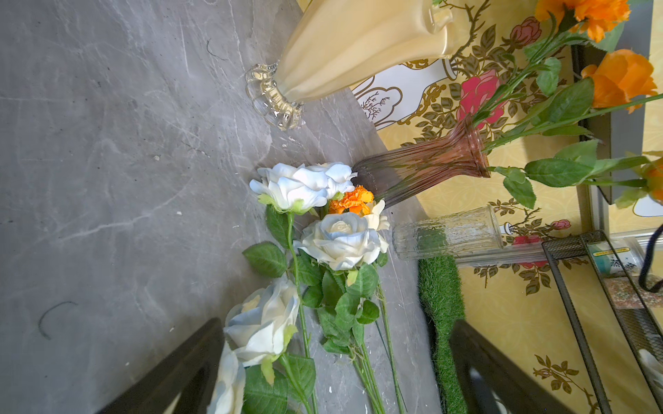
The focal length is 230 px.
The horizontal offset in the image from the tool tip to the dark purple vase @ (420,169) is 0.145 metres to the right.
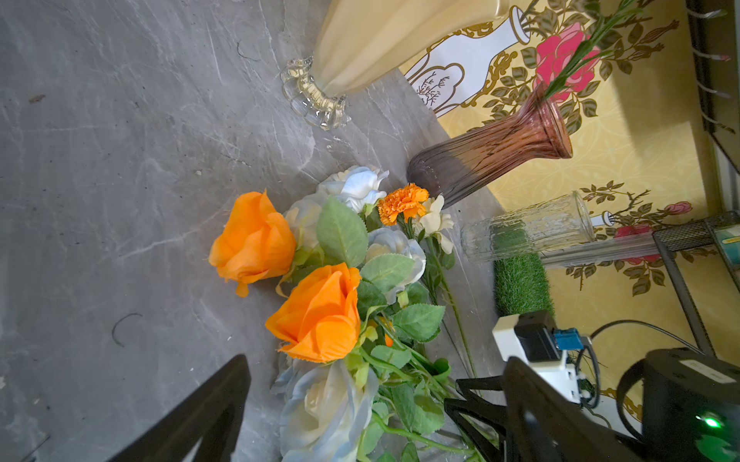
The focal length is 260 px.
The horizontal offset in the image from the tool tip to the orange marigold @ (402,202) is 0.041 metres to the right.
